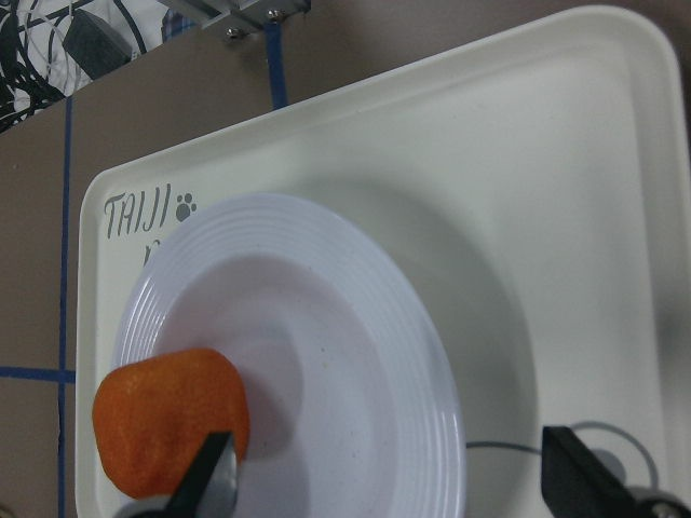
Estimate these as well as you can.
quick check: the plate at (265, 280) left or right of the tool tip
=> left
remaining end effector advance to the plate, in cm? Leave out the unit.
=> 9.9
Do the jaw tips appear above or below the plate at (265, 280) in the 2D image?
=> below
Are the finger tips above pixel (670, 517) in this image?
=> yes
